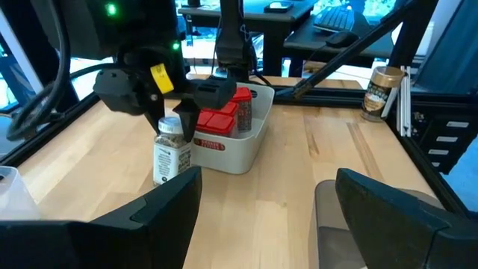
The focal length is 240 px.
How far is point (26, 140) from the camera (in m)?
0.464
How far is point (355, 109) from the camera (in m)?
0.598
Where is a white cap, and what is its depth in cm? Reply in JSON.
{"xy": [169, 126], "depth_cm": 32.9}
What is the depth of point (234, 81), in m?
0.290
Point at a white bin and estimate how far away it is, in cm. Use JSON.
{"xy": [228, 156], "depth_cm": 39.0}
